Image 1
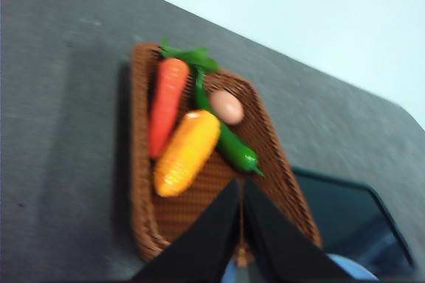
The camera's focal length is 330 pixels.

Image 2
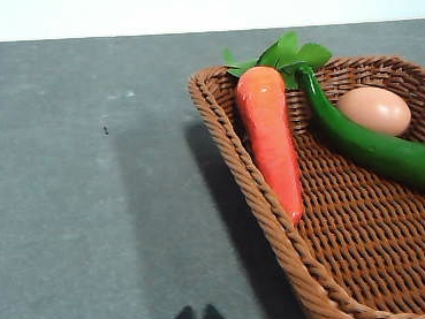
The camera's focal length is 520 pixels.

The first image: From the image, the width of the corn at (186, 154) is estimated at 5 cm.
